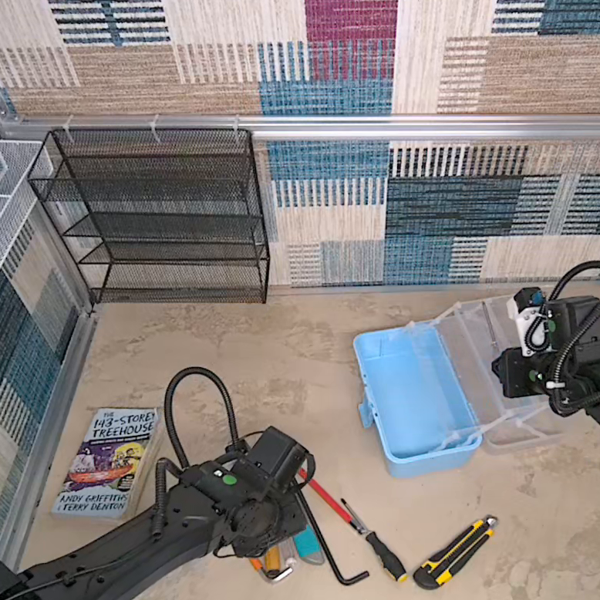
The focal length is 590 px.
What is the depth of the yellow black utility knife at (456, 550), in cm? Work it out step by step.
Actual size ≈ 16.4 cm
Edges: (419, 587), (492, 513)
Size in the image = √((492 - 419)² + (587 - 513)²) = 104 px
Distance from the camera = focal length · actual size / size in the image = 590 · 16.4 / 104 = 93.0 cm
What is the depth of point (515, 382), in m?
0.794
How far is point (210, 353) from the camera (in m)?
1.142
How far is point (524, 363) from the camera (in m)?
0.789
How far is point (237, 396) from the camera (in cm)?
107.4
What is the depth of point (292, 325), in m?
1.179
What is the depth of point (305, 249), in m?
1.199
